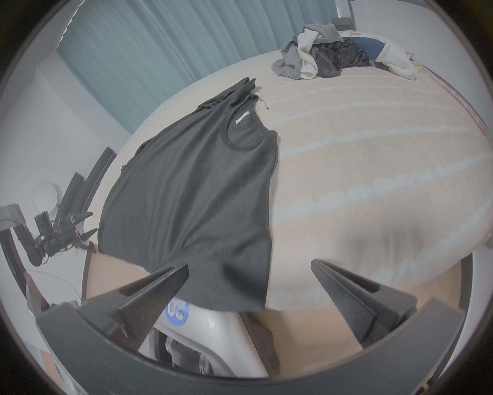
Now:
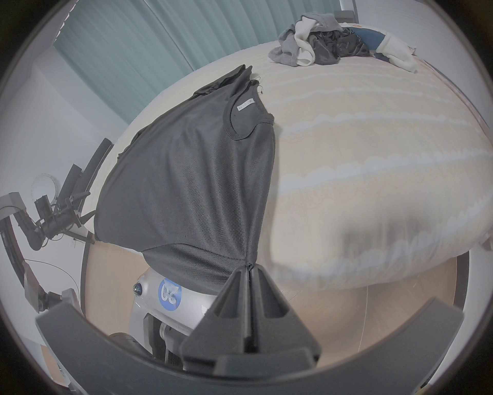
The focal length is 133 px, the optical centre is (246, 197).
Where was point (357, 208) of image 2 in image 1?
[367, 232]
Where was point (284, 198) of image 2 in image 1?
[298, 223]
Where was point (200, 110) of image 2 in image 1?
[206, 126]
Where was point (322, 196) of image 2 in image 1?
[333, 221]
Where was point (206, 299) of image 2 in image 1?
[213, 315]
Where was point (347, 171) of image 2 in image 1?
[357, 194]
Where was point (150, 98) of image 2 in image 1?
[152, 108]
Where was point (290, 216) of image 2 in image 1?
[303, 241]
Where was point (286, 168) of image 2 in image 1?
[297, 192]
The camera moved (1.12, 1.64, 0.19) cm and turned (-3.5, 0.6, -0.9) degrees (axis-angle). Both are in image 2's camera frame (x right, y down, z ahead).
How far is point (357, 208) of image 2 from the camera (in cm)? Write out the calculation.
Match in image 1: (367, 232)
Lens distortion: too large to triangulate
Estimated depth: about 8.7 cm
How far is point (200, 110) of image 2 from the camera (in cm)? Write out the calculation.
Match in image 1: (206, 126)
Lens distortion: too large to triangulate
Estimated depth: about 24.2 cm
